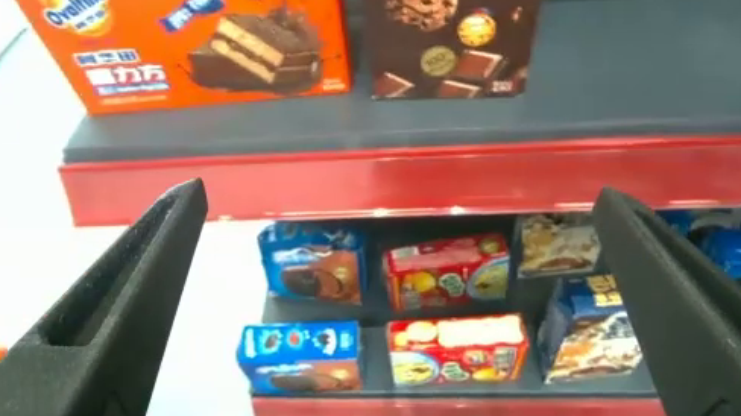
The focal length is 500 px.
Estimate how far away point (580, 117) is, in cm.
26.5
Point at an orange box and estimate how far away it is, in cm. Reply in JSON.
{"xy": [175, 28], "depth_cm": 26.1}
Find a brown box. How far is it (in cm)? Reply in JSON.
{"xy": [453, 0], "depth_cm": 23.5}
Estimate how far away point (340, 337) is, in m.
0.546
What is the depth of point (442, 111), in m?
0.275
